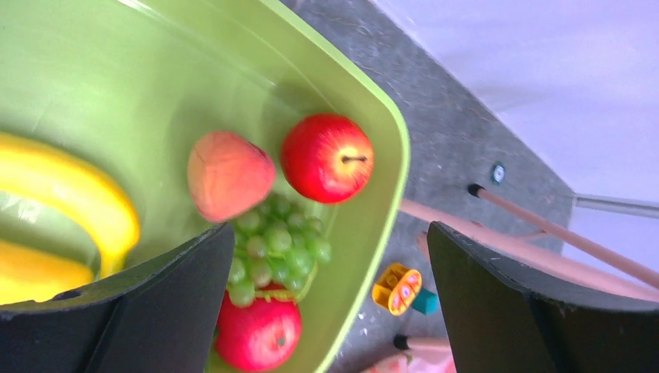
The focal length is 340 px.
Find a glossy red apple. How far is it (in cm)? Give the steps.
Pixel: (328, 159)
Endpoints: (295, 126), (359, 190)
Apparent size = √((359 − 295)² + (190 − 126)²) = 91 px
Physical size ≈ 7.6 cm
Distance = focal length × physical size ÷ apparent size = 340 × 7.6 ÷ 91 = 28.4 cm
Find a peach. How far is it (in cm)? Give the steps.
Pixel: (229, 166)
Endpoints: (207, 133), (248, 209)
Apparent size = √((248 − 207)² + (209 − 133)²) = 86 px
Physical size ≈ 6.4 cm
Distance = focal length × physical size ÷ apparent size = 340 × 6.4 ÷ 86 = 25.3 cm
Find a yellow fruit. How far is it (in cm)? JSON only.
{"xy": [47, 176], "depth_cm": 20.1}
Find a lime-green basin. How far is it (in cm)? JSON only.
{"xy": [131, 75], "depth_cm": 24.4}
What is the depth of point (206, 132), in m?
0.28
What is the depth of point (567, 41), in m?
0.35
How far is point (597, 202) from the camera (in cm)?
79.9
